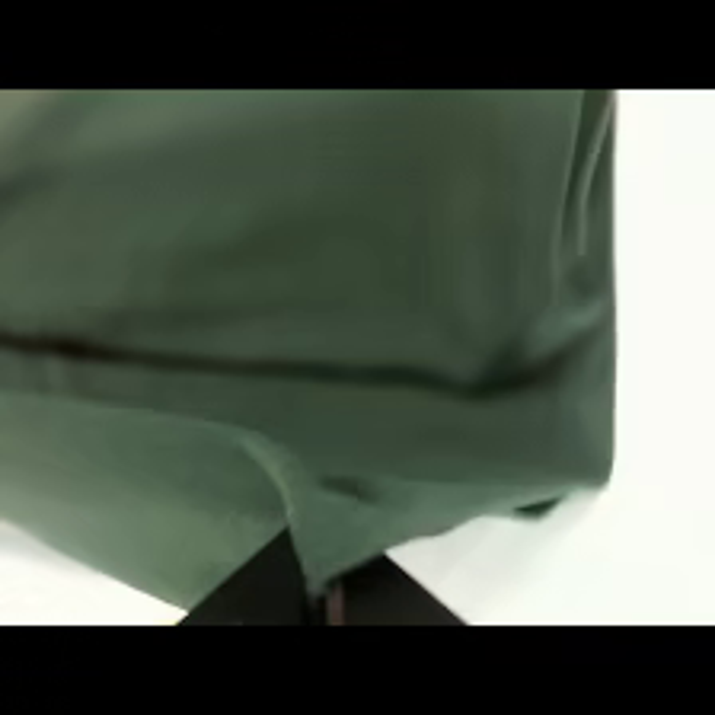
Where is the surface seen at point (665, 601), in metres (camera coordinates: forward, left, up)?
(0.245, -0.118, -0.068)

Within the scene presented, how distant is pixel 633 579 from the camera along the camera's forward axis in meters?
0.249

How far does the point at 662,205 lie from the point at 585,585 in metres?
0.131

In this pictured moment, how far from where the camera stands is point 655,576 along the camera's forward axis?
0.801 feet

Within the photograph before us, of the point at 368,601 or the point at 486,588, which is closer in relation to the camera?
the point at 368,601

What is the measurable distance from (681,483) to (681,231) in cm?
7.8

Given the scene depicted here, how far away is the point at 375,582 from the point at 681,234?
142 millimetres

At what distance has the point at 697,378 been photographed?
0.221m

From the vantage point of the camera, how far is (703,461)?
0.226 m

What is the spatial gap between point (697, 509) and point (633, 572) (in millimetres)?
32

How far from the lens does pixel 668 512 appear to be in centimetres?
23.6

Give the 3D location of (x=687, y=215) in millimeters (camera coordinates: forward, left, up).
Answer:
(211, -108, 52)

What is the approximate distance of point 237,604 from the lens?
0.452 ft

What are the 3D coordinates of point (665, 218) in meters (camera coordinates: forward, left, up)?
(0.214, -0.104, 0.052)

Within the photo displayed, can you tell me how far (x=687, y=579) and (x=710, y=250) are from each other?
105mm

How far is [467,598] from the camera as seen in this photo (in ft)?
0.938

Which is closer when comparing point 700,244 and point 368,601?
point 368,601

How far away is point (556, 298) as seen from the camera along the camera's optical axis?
170 millimetres

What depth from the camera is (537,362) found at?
0.556 ft
